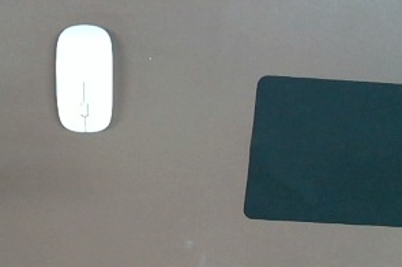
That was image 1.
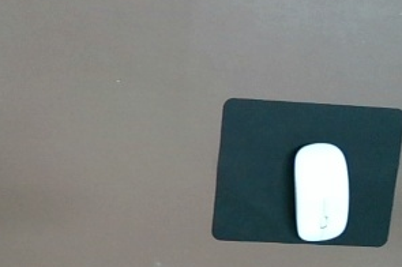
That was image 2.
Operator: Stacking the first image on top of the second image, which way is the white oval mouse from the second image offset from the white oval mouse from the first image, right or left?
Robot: Right.
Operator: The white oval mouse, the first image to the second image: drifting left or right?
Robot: Right.
